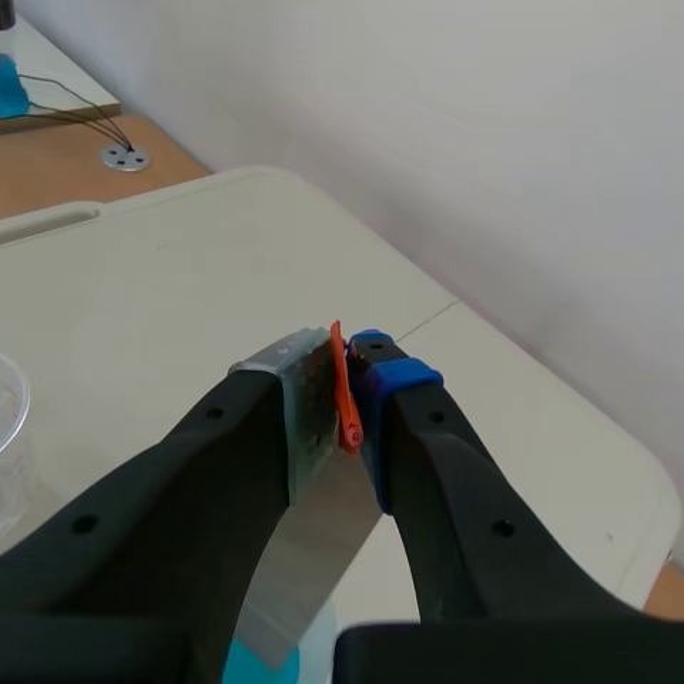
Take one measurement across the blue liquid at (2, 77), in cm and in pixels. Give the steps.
True span ≈ 8.8 cm
Edge pixels: (1, 55), (4, 116)
Apparent span = √((4 − 1)² + (116 − 55)²) = 61 px
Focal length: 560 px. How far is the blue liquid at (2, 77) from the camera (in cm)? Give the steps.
Distance = focal length × true span ÷ apparent span = 560 × 8.8 ÷ 61 = 80.8 cm
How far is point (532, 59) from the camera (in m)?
0.551
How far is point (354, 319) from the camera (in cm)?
49.4
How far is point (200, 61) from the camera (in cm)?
84.7
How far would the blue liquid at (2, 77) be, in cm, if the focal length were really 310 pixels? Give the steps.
Distance = focal length × true span ÷ apparent span = 310 × 8.8 ÷ 61 = 44.7 cm
